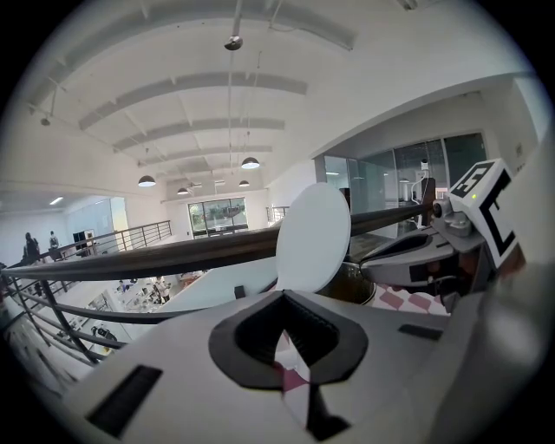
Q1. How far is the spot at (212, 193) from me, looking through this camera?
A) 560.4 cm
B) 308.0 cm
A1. A

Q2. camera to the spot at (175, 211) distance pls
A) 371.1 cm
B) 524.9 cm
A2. B

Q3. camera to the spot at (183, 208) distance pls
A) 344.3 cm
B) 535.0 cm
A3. B

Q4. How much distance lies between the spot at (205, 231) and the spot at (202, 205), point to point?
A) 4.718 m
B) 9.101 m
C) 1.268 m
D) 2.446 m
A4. C

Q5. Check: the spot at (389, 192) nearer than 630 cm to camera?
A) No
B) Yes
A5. B

